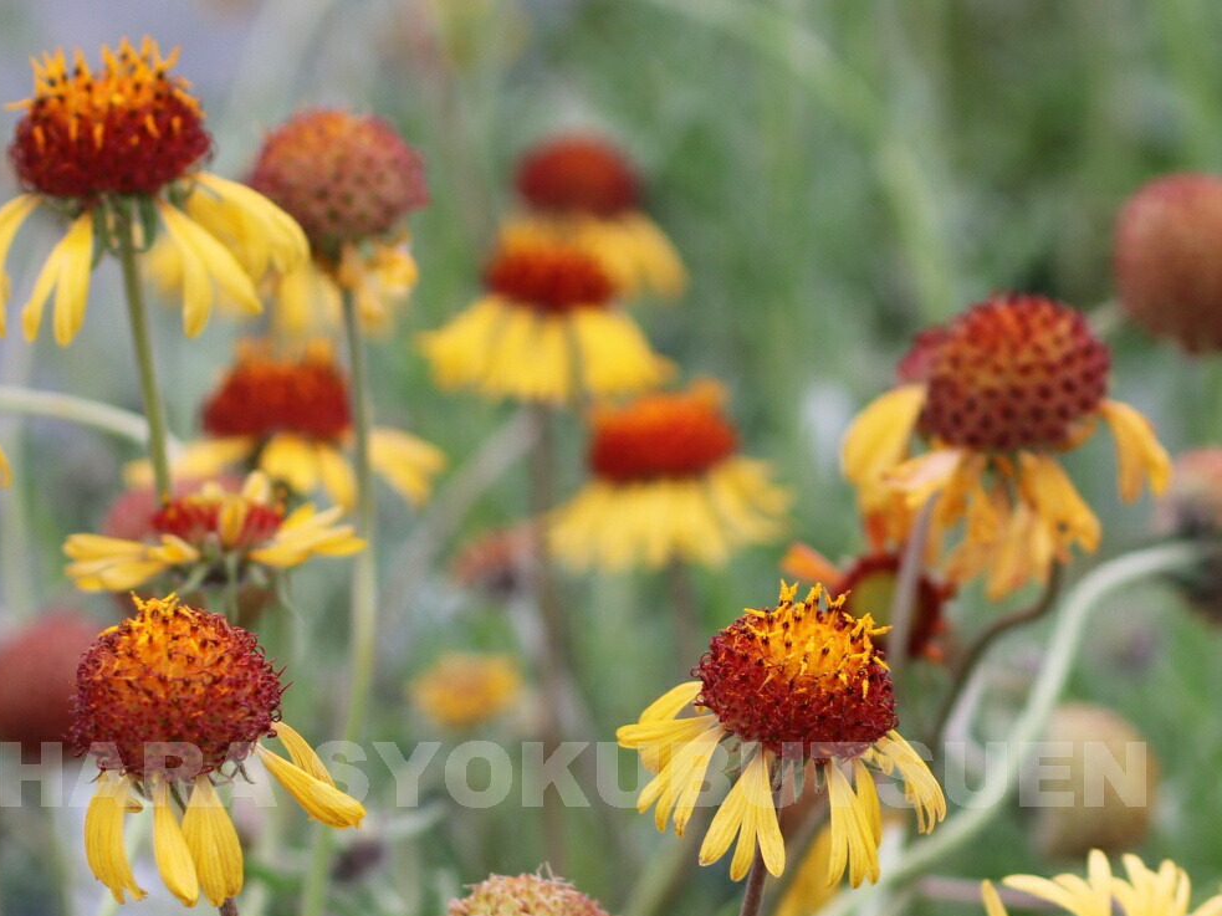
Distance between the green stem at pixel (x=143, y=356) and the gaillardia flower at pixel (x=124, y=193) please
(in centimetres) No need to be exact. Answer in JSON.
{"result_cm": 2}

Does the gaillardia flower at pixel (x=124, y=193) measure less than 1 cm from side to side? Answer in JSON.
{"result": false}

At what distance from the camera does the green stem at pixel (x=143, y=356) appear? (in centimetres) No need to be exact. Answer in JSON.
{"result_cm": 32}

